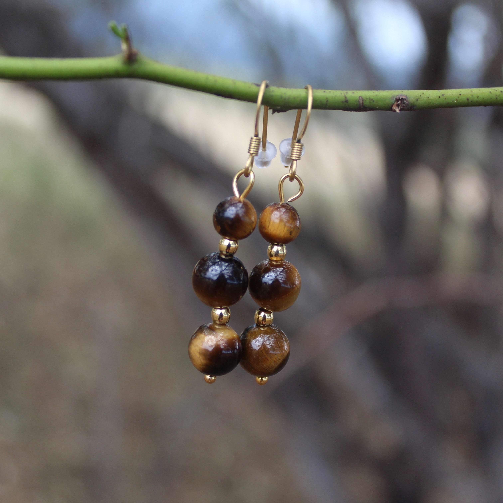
* **measured distance the surface at (226, 84) to the dangle earring near (226, 271) (cm):** 3
* **the dangle earring near (226, 271) z-depth (cm):** 10
* **the large tiger eye bead near (219, 280) distance to camera (cm):** 10
* **foreground pick, the round brown gemstone bead near (264, 350) vs the surface at (207, 87):** surface at (207, 87)
